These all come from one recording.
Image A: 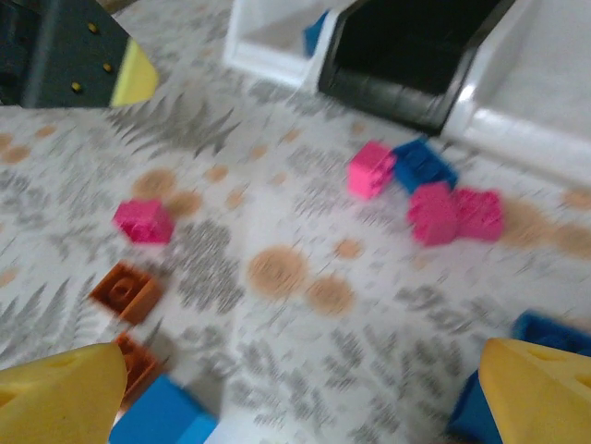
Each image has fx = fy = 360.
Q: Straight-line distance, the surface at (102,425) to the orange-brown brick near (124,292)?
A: They're about 0.172 m apart.
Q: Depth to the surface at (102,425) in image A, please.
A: The camera is 0.084 m from the surface at (102,425) in image A.
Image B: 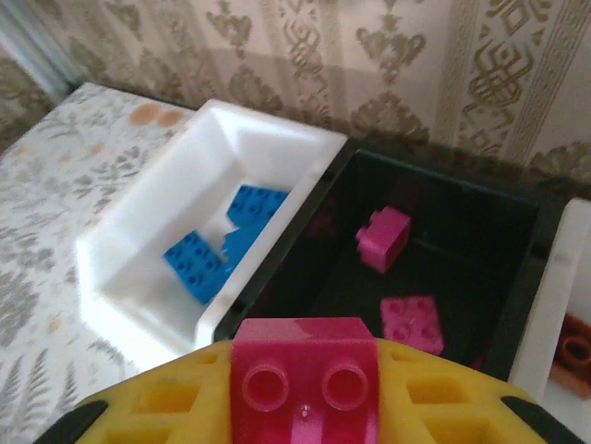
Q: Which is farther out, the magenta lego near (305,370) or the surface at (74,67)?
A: The surface at (74,67) is the farther one.
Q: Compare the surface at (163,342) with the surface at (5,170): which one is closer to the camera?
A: The surface at (163,342) is the nearer one.
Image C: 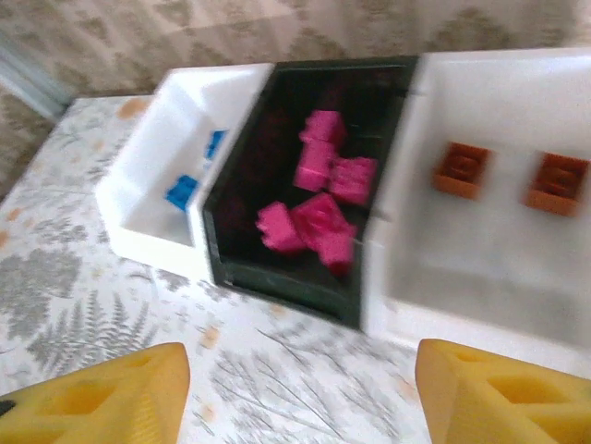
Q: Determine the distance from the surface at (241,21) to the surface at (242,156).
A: Best guess: 0.181 m.
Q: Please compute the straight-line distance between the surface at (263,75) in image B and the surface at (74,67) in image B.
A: Roughly 0.360 m in a straight line.
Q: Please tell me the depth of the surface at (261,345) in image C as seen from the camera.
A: Close to 0.271 m.
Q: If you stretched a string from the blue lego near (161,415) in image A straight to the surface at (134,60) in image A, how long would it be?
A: ~0.177 m
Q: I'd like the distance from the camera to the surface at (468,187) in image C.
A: About 0.246 m from the camera.
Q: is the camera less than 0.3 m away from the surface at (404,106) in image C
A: yes
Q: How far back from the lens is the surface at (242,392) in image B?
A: Maybe 0.071 m.
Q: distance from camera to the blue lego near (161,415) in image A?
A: It's roughly 0.177 m from the lens.
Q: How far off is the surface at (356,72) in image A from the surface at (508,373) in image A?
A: About 0.282 m apart.
